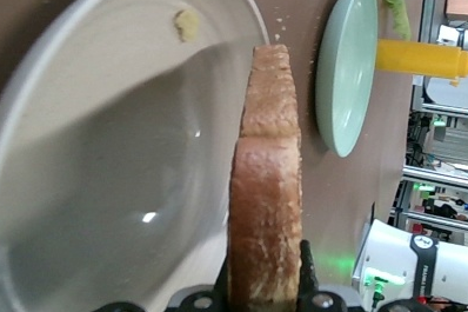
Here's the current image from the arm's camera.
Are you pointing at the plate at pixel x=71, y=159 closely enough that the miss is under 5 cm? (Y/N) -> N
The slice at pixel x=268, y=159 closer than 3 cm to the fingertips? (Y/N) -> N
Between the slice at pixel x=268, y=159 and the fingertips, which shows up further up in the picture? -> the slice at pixel x=268, y=159
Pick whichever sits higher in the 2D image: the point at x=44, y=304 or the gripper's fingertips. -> the gripper's fingertips
